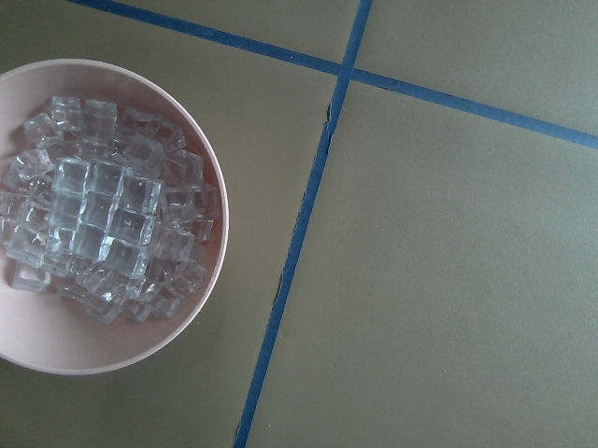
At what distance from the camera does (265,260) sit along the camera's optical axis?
37.0 cm

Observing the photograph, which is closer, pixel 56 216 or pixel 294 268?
pixel 56 216

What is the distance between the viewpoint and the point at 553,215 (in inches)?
14.41

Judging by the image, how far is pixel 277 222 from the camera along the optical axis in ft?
1.209

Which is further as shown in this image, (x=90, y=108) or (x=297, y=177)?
(x=297, y=177)

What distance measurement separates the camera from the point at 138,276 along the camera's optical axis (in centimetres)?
31.9

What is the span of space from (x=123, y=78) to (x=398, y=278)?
259mm

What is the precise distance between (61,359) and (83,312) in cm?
4.9

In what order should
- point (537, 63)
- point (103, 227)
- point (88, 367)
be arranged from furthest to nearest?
point (537, 63)
point (103, 227)
point (88, 367)

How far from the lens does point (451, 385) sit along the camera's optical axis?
372 millimetres

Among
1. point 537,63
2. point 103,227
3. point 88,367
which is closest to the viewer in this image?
point 88,367

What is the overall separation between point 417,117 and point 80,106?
264mm

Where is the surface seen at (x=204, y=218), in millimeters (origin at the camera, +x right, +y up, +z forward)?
(-71, 3, 318)

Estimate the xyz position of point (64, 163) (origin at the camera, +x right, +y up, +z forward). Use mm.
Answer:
(-170, 43, 312)

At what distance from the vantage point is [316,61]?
1.195 feet

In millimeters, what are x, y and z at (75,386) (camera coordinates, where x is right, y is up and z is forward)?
(-195, -143, 374)

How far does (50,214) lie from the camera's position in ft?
1.049

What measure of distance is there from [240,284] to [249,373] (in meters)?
0.078

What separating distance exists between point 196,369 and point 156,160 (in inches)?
7.19

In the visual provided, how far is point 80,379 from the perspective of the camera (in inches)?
14.73

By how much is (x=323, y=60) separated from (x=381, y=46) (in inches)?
1.97

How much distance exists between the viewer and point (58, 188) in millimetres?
315
